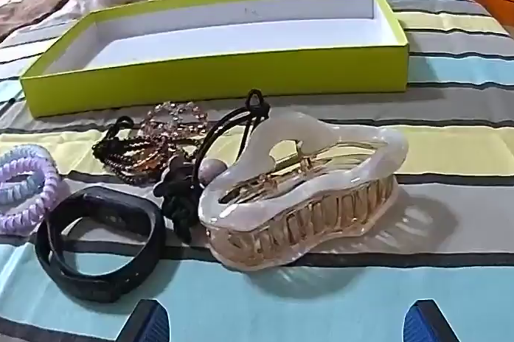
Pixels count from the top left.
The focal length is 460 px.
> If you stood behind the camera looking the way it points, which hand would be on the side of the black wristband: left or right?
Left.
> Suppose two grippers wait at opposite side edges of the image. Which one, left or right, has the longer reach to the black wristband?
Right.
